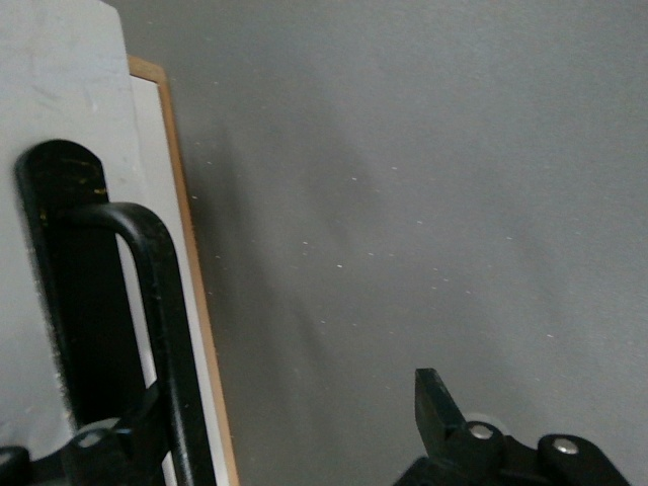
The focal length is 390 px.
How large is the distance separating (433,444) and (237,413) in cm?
23.5

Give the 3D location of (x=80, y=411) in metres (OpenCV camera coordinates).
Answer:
(-0.085, 0.057, 0.135)

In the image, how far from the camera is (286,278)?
28.4 cm

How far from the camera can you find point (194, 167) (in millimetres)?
286

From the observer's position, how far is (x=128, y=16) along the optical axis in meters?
0.278

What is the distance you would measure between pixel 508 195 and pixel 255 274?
0.179 metres

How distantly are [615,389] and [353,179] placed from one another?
0.208 metres

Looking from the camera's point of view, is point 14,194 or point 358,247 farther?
point 358,247

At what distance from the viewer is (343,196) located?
0.857ft

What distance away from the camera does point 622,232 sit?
222 millimetres

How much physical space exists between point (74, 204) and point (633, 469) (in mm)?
338

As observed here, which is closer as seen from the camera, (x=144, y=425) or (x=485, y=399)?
(x=144, y=425)

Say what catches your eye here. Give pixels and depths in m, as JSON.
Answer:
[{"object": "black handle", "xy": [153, 335], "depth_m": 0.120}]

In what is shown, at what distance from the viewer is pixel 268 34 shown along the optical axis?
0.254 m

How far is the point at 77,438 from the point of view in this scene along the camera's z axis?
0.104 m

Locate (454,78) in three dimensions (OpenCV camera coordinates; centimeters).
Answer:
(7.5, -9.9, 23.0)

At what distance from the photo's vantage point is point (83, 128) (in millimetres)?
145

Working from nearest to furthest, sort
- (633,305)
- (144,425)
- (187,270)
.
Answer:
(144,425) < (633,305) < (187,270)
